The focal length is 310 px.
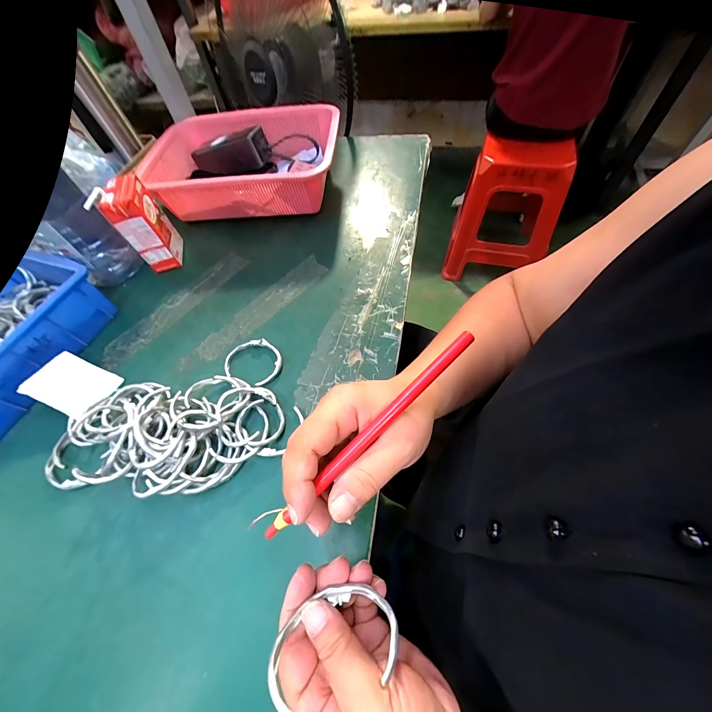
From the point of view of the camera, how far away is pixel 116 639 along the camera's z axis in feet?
0.784

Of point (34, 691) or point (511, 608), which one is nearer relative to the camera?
point (511, 608)

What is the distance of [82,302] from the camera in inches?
14.80

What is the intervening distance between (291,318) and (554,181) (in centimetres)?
113.3

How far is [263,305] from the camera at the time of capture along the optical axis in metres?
0.406

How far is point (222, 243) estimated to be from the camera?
47.8 cm

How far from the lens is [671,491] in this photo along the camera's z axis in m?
0.134

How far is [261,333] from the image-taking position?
38.3 cm

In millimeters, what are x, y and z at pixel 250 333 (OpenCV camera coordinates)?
(-132, -28, 384)

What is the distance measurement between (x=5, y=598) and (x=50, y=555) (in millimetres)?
38

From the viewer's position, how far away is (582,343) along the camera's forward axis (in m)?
0.189

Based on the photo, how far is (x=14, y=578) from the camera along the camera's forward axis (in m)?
0.267

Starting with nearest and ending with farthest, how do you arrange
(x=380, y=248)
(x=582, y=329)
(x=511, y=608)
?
(x=511, y=608) < (x=582, y=329) < (x=380, y=248)

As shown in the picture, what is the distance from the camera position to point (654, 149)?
4.705ft

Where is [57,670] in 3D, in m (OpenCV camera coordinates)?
(-0.224, 0.237, 0.232)

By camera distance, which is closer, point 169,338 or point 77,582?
point 77,582

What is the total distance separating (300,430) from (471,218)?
1250 millimetres

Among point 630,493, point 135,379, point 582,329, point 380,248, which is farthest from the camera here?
point 380,248

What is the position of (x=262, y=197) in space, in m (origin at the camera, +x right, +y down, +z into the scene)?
(-0.138, -0.234, 0.456)

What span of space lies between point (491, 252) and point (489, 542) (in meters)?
1.228

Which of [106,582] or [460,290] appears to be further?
[460,290]

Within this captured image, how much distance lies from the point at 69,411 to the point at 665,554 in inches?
18.90
